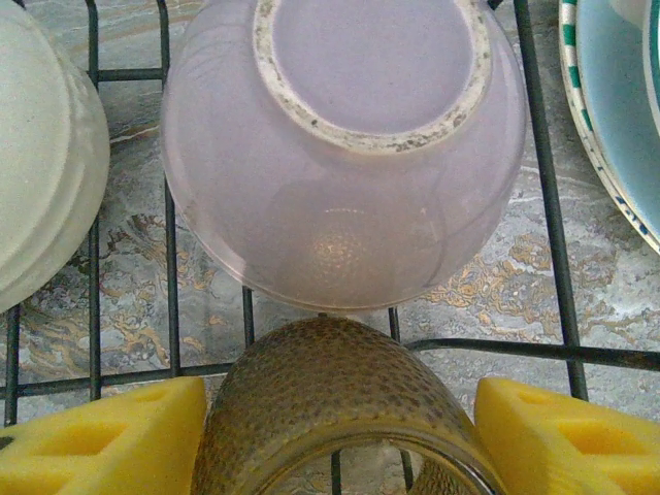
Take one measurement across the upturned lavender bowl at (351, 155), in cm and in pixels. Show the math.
Physical size ~ 9.6 cm
Opposite edges: (162, 156), (521, 156)
Size in the image = 521 - 162 = 359 px
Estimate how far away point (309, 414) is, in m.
0.073
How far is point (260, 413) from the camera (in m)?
0.078
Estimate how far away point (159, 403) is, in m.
0.075
